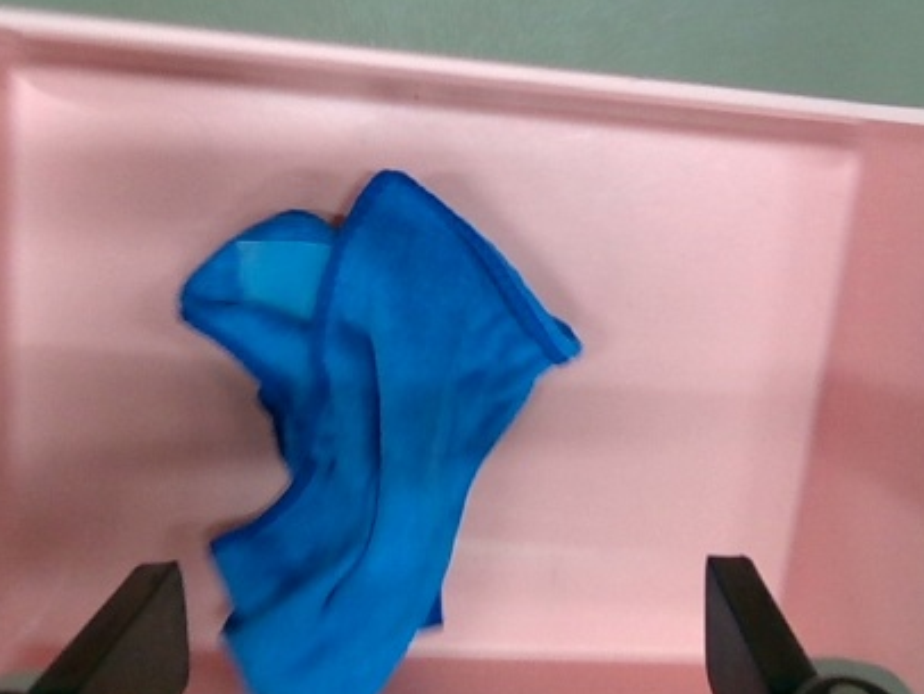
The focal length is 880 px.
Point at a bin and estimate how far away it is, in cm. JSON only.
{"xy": [909, 344], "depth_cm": 29.1}
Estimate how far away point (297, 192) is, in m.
0.31
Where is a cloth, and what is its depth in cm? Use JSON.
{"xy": [374, 433], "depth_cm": 28.9}
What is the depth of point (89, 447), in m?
0.32
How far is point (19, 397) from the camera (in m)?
0.31
